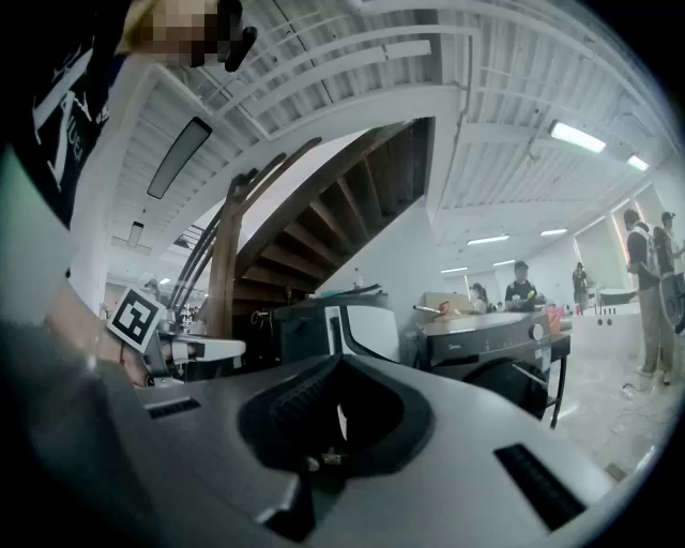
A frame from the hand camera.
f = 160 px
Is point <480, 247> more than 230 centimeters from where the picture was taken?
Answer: Yep.
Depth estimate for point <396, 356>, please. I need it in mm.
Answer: 781 millimeters.
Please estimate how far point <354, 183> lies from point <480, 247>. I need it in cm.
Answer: 434.9 centimeters.
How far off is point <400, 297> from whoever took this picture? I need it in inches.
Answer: 80.0 inches.
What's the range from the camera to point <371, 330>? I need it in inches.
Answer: 30.9 inches.
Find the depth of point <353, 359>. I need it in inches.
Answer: 4.0 inches.
